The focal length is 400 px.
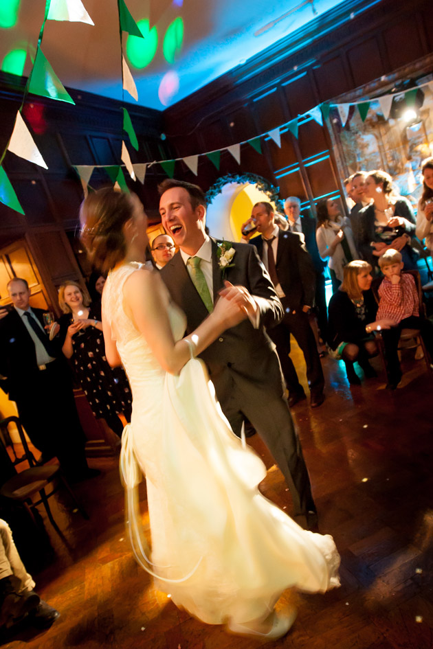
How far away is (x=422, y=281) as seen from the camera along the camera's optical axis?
14.4 ft

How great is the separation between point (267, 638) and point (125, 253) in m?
1.56

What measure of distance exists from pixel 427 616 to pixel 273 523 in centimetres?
63

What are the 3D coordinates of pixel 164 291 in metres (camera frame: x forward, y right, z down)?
(1.38, -0.18, -0.11)

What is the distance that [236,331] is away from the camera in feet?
6.15

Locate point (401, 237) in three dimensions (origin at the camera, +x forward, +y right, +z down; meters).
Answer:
(3.71, 1.73, -0.81)

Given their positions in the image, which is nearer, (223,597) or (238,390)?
(223,597)

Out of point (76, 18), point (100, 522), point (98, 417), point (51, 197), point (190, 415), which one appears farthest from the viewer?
point (51, 197)

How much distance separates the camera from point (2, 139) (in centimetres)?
499

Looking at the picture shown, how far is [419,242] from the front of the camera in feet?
15.8

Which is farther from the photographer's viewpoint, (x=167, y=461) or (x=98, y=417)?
(x=98, y=417)

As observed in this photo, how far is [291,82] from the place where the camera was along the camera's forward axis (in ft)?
21.0

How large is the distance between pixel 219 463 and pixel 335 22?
6.76m

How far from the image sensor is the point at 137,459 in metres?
1.67

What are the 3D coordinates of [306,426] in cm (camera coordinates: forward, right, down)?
(322, 73, 83)

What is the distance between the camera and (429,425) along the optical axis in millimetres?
2623

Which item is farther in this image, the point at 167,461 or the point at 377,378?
the point at 377,378

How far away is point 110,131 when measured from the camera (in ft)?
21.7

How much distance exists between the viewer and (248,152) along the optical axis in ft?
23.4

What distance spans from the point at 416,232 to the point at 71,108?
513cm

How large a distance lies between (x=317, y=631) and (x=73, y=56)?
607 cm

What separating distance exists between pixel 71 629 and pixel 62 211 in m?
5.11

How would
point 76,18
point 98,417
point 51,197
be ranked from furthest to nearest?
point 51,197 > point 98,417 > point 76,18
